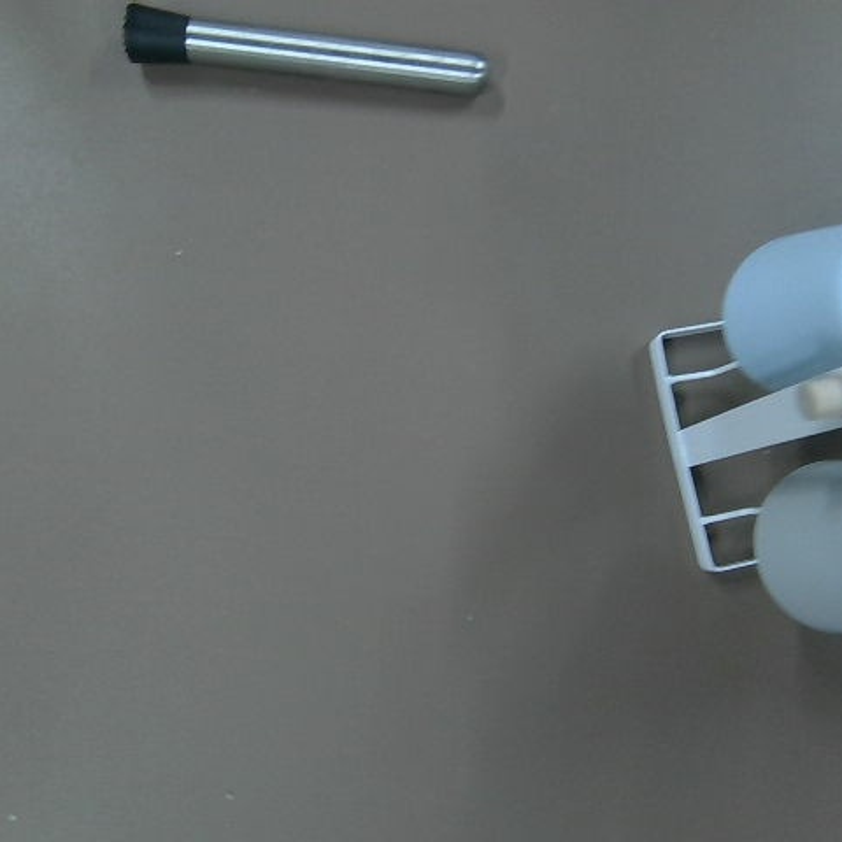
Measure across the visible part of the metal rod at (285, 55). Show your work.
True size ≈ 20.5 cm
Edges: (123, 32), (486, 85)
Size in the image = √((486 − 123)² + (85 − 32)²) = 367 px
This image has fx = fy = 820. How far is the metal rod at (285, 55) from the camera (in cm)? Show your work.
Depth = focal length × true size ÷ size in the image = 820 × 20.5 ÷ 367 = 45.8 cm
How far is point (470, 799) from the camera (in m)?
0.417
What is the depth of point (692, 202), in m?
0.477
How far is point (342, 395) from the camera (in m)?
0.450
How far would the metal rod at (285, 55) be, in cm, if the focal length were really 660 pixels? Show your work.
Depth = focal length × true size ÷ size in the image = 660 × 20.5 ÷ 367 = 36.9 cm
